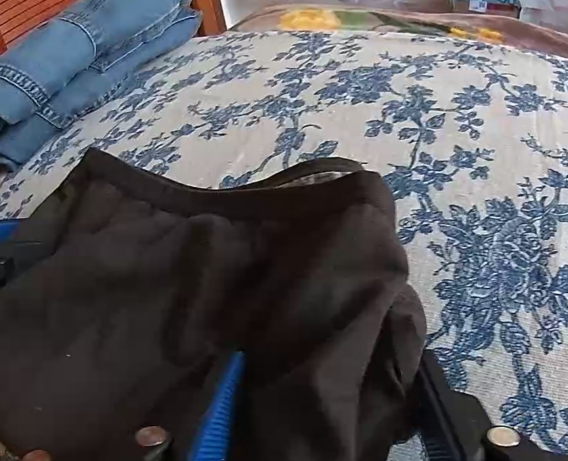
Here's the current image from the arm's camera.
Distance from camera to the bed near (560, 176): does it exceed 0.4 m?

nope

